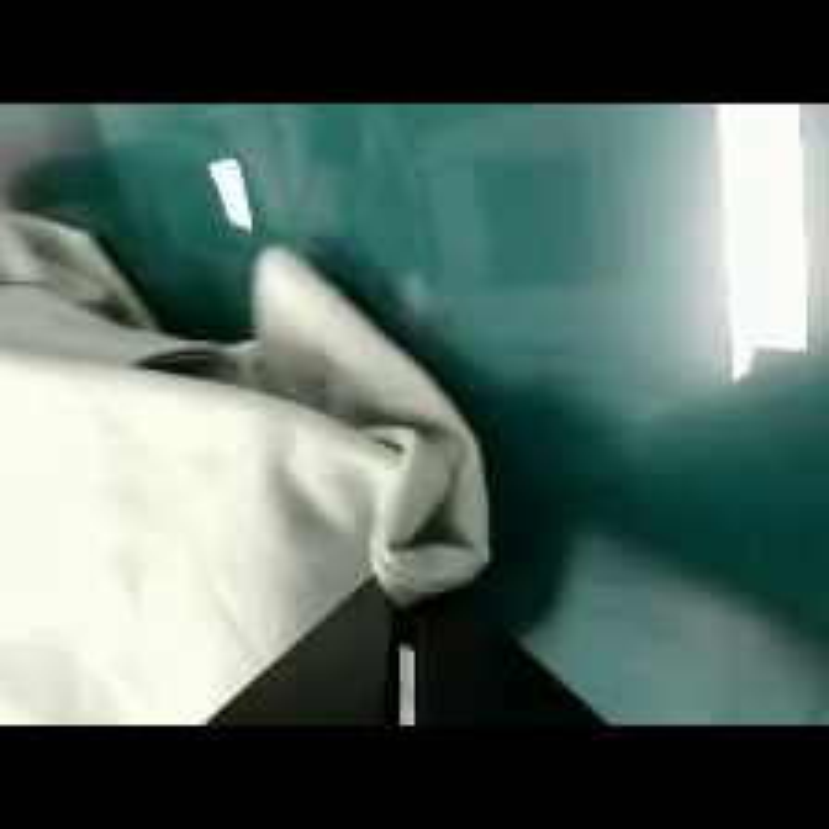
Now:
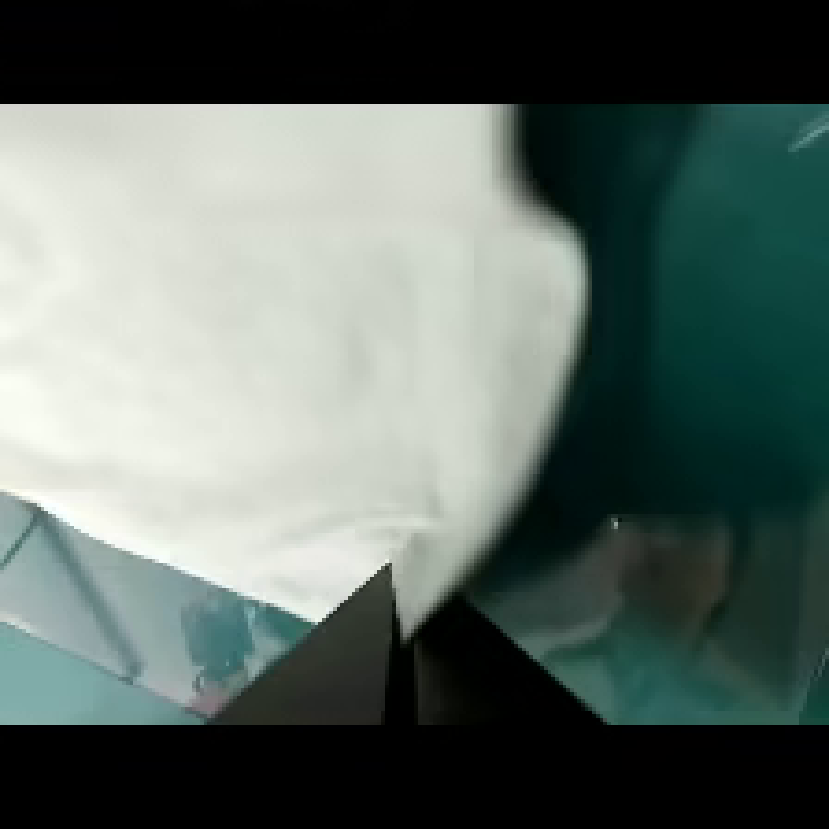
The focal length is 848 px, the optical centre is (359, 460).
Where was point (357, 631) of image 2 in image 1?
on the gripper
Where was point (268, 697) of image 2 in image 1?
on the gripper
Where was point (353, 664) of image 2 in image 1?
on the gripper
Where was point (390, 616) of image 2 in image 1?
on the gripper
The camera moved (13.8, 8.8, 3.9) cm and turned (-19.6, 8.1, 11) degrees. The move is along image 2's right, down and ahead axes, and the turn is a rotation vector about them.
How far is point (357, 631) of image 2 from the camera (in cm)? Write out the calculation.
In image 1: it moves with the camera, so can't triangulate
Depth by eye: about 13.3 cm
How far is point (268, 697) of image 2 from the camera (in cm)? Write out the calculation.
In image 1: it moves with the camera, so can't triangulate
Depth by eye: about 11.1 cm
